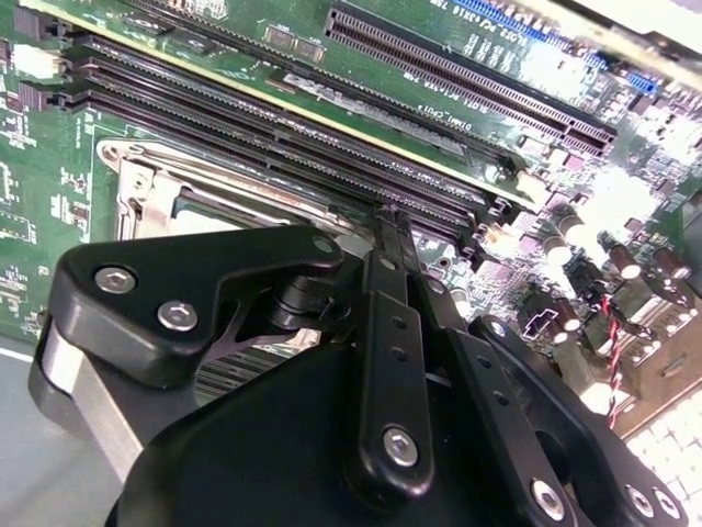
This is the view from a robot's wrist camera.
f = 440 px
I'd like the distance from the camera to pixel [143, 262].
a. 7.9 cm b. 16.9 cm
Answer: a
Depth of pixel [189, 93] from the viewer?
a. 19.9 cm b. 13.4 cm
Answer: b
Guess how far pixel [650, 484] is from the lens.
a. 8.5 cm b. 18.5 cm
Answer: a
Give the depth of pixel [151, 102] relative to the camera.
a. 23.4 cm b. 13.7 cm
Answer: b
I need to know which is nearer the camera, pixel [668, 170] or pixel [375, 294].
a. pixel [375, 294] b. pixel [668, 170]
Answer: a
